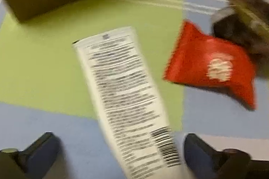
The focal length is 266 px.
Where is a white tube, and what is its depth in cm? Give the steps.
Pixel: (127, 104)
Edge pixels: (104, 136), (166, 111)
Size in pixels = √((166 - 104)² + (136 - 111)²) = 67 px
Real size ≈ 4.3 cm
Distance = focal length · real size / size in pixels = 266 · 4.3 / 67 = 17.1 cm
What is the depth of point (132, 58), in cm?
18.4
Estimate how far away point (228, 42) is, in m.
0.17
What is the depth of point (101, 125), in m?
0.17
